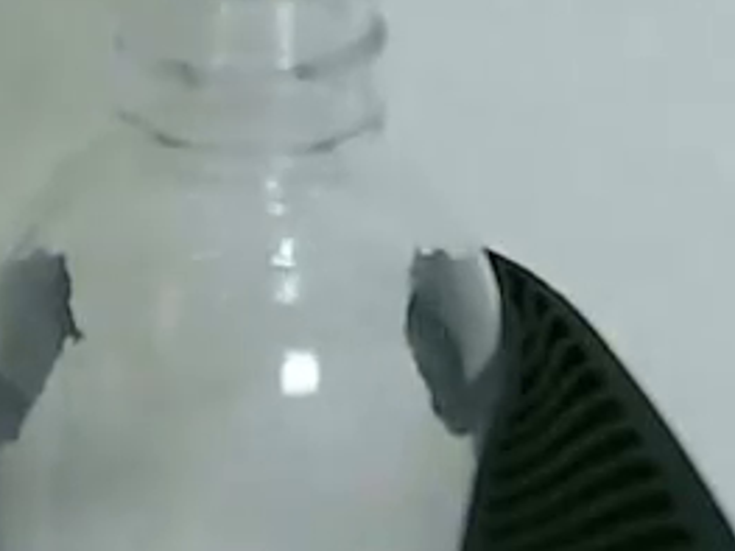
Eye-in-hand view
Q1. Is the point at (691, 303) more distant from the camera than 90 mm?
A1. Yep

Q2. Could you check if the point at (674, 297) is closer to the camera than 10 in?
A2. Yep

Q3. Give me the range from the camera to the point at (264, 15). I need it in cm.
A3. 14.8 cm

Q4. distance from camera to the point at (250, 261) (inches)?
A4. 5.8 in

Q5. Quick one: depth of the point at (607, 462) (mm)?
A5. 102 mm

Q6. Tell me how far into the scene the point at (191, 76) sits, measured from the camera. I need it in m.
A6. 0.148 m

